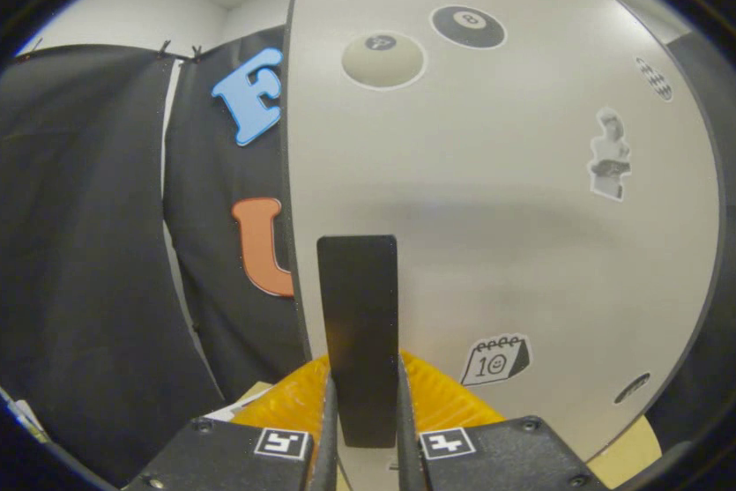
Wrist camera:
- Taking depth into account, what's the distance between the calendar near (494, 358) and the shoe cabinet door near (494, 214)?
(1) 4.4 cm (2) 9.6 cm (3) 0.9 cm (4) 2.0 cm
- 2
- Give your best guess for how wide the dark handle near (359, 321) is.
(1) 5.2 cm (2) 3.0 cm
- 2
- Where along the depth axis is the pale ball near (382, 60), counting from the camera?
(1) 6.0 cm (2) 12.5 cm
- 2
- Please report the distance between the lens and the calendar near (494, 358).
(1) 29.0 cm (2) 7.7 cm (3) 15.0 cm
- 3
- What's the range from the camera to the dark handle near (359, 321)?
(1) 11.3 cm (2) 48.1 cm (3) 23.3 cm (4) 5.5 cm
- 1
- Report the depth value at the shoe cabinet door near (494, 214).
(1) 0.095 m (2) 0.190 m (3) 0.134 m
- 3
